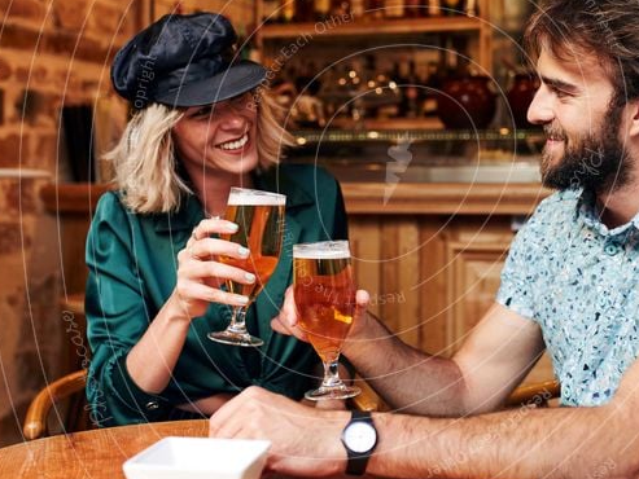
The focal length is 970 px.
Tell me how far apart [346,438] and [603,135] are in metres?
0.59

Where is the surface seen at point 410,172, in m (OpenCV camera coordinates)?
(0.29, -0.22, 3.14)

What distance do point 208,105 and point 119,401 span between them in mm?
522

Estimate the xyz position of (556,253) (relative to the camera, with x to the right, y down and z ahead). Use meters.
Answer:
(0.36, 0.02, 1.46)

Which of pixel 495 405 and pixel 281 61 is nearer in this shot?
pixel 495 405

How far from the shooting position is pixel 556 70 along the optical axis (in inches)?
53.6

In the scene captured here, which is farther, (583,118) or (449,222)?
(449,222)

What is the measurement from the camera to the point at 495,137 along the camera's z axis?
10.4 ft

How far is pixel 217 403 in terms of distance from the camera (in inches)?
67.1

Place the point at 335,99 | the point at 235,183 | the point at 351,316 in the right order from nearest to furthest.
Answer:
the point at 351,316 → the point at 235,183 → the point at 335,99

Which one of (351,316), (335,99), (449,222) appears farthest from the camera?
(335,99)

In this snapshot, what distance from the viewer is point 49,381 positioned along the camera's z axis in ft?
11.6

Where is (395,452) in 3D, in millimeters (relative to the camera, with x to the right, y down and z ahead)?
(84, 234, 1073)

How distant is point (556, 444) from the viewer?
1.08m

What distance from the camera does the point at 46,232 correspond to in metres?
3.43

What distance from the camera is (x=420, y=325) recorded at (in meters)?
2.77

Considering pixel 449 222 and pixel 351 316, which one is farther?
pixel 449 222

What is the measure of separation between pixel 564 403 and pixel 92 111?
2.63m

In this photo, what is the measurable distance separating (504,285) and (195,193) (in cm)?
60

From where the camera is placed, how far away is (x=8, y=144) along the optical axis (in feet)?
10.8

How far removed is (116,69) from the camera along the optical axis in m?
1.75

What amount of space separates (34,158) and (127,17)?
103 cm

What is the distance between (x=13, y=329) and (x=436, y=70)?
81.8 inches
